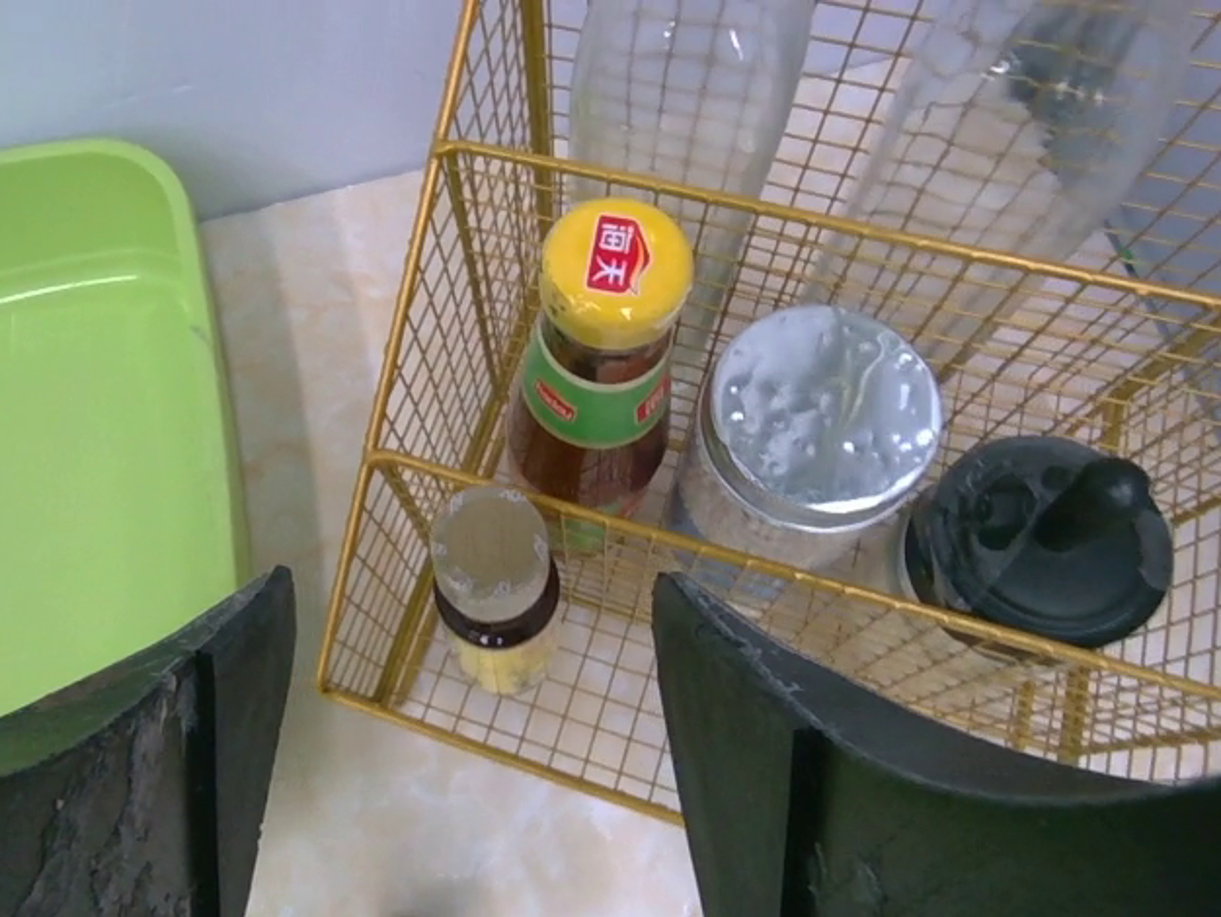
Turn this photo 90° to the right: does the yellow-capped sauce bottle seen at <590, 395> end up above or below the silver-lidded jar seen at <820, 410>?
A) above B) below
=> A
Turn this picture upside down. Is the silver-lidded jar seen at <820, 410> then on the right or left of the yellow-capped sauce bottle seen at <590, 395>?
A) left B) right
=> A
